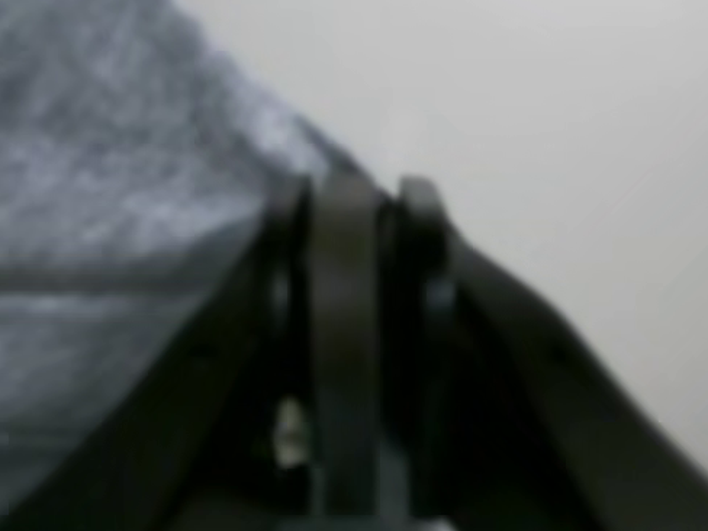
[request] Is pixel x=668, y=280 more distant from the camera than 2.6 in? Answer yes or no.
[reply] Yes.
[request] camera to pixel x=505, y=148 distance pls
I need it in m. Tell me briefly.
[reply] The z-distance from the camera to pixel x=505, y=148 is 0.153 m.
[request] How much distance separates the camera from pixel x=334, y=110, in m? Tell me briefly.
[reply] The distance from the camera to pixel x=334, y=110 is 0.147 m.
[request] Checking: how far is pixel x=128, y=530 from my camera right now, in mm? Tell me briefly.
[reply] Seen from the camera, pixel x=128, y=530 lies at a depth of 61 mm.
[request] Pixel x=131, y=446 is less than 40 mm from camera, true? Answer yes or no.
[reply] No.
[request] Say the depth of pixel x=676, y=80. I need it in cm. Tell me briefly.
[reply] In camera coordinates, pixel x=676, y=80 has a depth of 15.6 cm.
